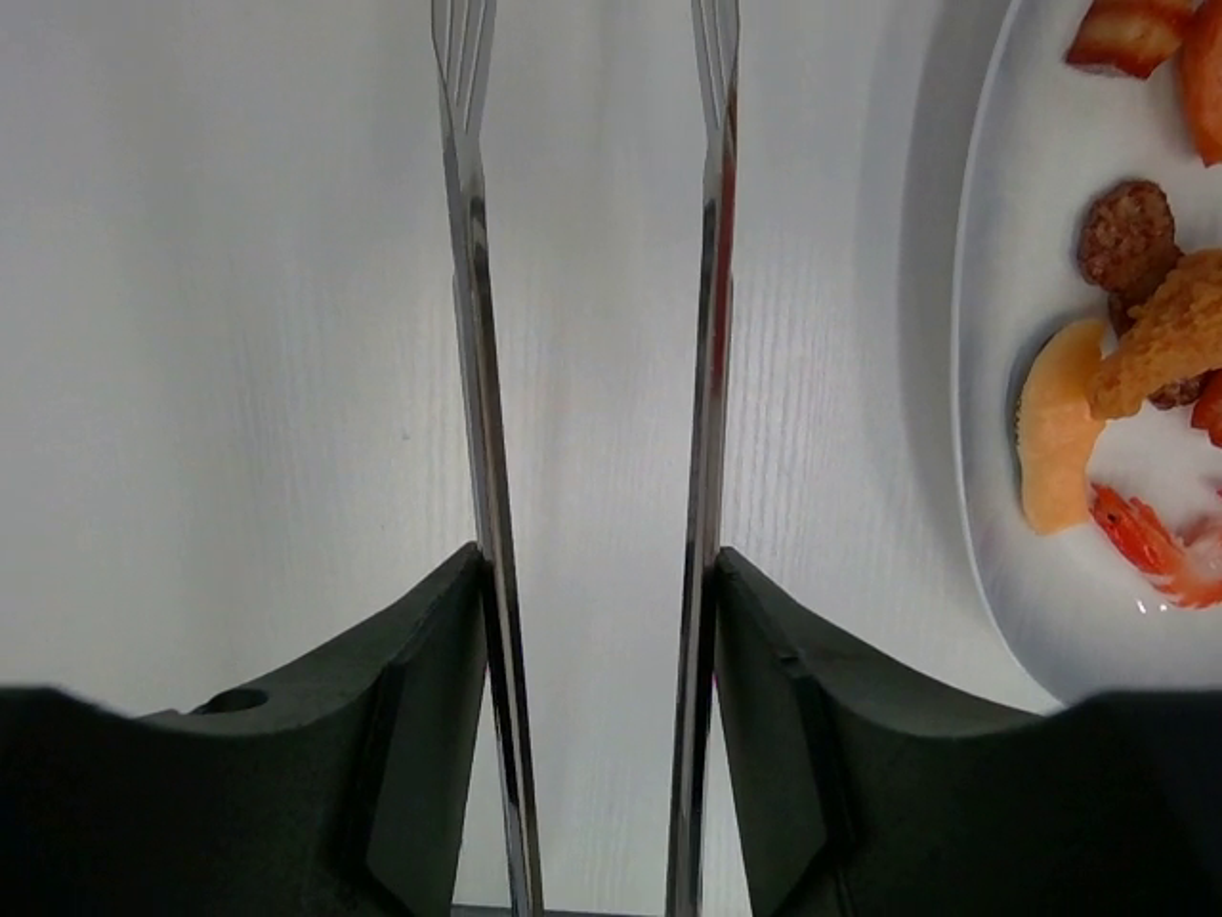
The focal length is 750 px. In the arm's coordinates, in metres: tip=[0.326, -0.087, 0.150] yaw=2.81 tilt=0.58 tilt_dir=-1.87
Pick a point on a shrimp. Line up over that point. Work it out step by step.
Shrimp: pixel (1180, 568)
Spot straight below the gripper: (615, 412)
Gap right in the picture ≈ 0.213 m
Gap up in the picture ≈ -0.051 m
Picture right, in the arm's axes = (cos(yaw), sin(yaw)) = (cos(2.81), sin(2.81)) = (-0.946, 0.326)
Picture up, in the arm's axes = (-sin(yaw), cos(yaw)) = (-0.326, -0.946)
Move = gap right × picture right + gap up × picture up = 0.213 × (-0.946, 0.326) + (-0.051) × (-0.326, -0.946) = (-0.185, 0.118) m
Goal = tip + move = (0.326, -0.087) + (-0.185, 0.118) = (0.141, 0.031) m
Length of the move = √((-0.185)² + 0.118²) = 0.219 m
Lined up to begin with (within 0.02 m)? 0.219 ≥ 0.02, so no
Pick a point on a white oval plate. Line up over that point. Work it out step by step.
White oval plate: pixel (1062, 132)
Spot straight below the gripper: (615, 412)
Gap right in the picture ≈ 0.143 m
Gap up in the picture ≈ 0.098 m
Picture right, in the arm's axes = (cos(yaw), sin(yaw)) = (cos(2.81), sin(2.81)) = (-0.946, 0.326)
Picture up, in the arm's axes = (-sin(yaw), cos(yaw)) = (-0.326, -0.946)
Move = gap right × picture right + gap up × picture up = 0.143 × (-0.946, 0.326) + 0.098 × (-0.326, -0.946) = (-0.167, -0.046) m
Goal = tip + move = (0.326, -0.087) + (-0.167, -0.046) = (0.159, -0.133) m
Length of the move = √((-0.167)² + (-0.046)²) = 0.173 m
Lined up to begin with (within 0.02 m)? 0.173 ≥ 0.02, so no
